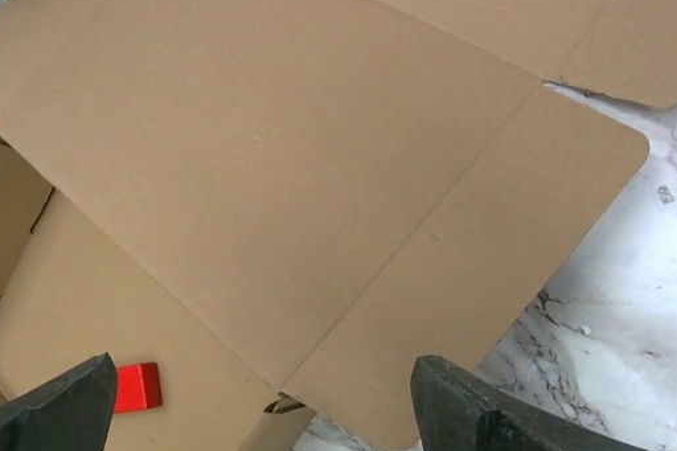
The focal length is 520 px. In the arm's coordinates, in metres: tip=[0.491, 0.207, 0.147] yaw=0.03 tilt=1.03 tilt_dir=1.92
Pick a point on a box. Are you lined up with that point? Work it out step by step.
Box: pixel (324, 181)
Going straight down, the gripper lands at: (346, 355)
Error right in the picture ≈ -0.017 m
Error up in the picture ≈ 0.079 m
Picture right, in the arm's axes = (cos(yaw), sin(yaw)) = (cos(0.03), sin(0.03)) = (1.000, 0.030)
Picture up, in the arm's axes = (-sin(yaw), cos(yaw)) = (-0.030, 1.000)
Move = error right × picture right + error up × picture up = -0.017 × (1.000, 0.030) + 0.079 × (-0.030, 1.000) = (-0.019, 0.078) m
Goal = tip + move = (0.491, 0.207) + (-0.019, 0.078) = (0.472, 0.285) m
Distance to move = √((-0.019)² + 0.078²) = 0.080 m
Lined up (within 0.02 m)? 0.080 ≥ 0.02, so no
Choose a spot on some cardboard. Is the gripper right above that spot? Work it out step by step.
Cardboard: pixel (12, 303)
Going straight down, the gripper lands at: (346, 355)
Error right in the picture ≈ -0.290 m
Error up in the picture ≈ 0.035 m
Picture right, in the arm's axes = (cos(yaw), sin(yaw)) = (cos(0.03), sin(0.03)) = (1.000, 0.030)
Picture up, in the arm's axes = (-sin(yaw), cos(yaw)) = (-0.030, 1.000)
Move = error right × picture right + error up × picture up = -0.290 × (1.000, 0.030) + 0.035 × (-0.030, 1.000) = (-0.291, 0.026) m
Goal = tip + move = (0.491, 0.207) + (-0.291, 0.026) = (0.200, 0.233) m
Distance to move = √((-0.291)² + 0.026²) = 0.292 m
Lined up (within 0.02 m)? 0.292 ≥ 0.02, so no
